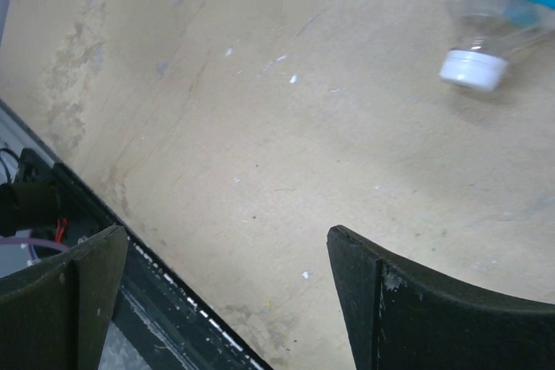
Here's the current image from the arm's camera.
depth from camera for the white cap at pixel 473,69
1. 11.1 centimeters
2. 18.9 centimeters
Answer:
2
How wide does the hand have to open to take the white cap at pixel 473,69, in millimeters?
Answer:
18 millimeters
